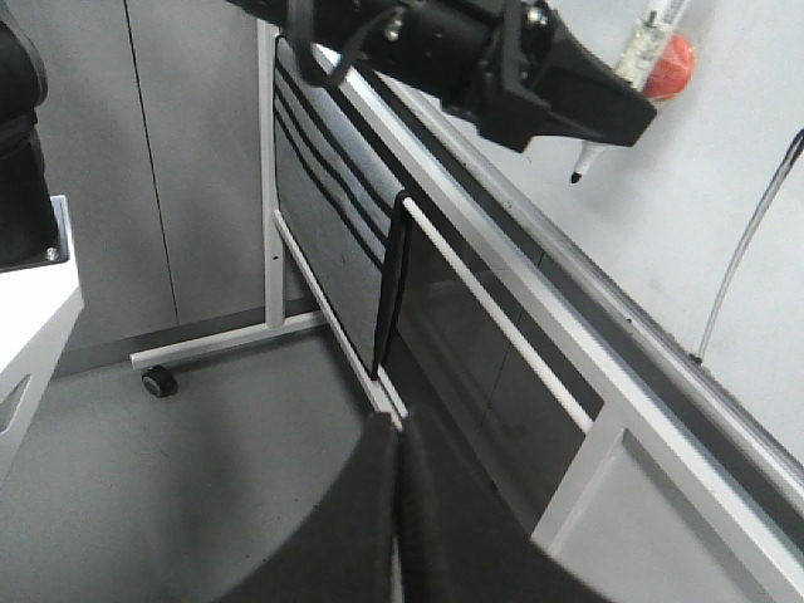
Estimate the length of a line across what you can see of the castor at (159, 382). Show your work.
Physical size ≈ 7.1 cm
Edge pixels: (146, 369), (172, 395)
Apparent size = sqrt((172 - 146)^2 + (395 - 369)^2) = 37 px
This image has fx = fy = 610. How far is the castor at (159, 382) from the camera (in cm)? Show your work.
Depth = focal length * physical size / apparent size = 610 * 7.1 / 37 = 117.1 cm
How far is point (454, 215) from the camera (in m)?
0.515
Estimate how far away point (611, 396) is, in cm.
39.1
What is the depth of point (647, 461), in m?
0.383
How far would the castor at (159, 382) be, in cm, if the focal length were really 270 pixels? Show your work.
Depth = focal length * physical size / apparent size = 270 * 7.1 / 37 = 51.8 cm
